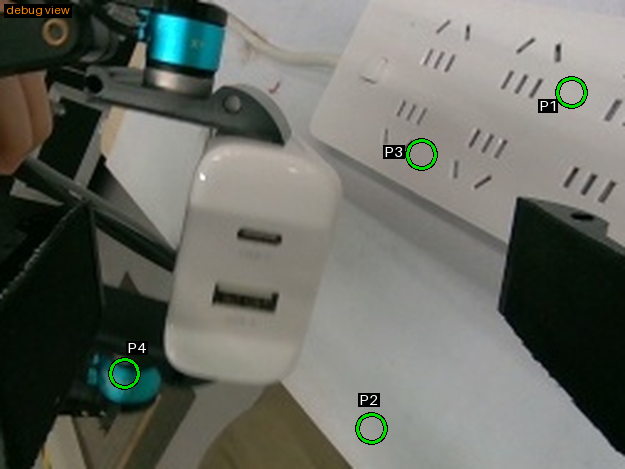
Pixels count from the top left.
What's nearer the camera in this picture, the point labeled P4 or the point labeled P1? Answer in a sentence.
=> Of the point labeled P1 and the point labeled P4, the one nearer the lens is the point labeled P4.
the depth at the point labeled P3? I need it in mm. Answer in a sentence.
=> In this image, the depth of the point labeled P3 is roughly 242 mm.
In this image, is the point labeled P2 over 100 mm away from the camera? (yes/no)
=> yes
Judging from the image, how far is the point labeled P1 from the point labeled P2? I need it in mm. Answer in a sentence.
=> The point labeled P1 and the point labeled P2 are 168 mm apart.
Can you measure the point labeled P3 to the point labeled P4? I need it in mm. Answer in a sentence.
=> The straight-line distance between the point labeled P3 and the point labeled P4 is 163 mm.
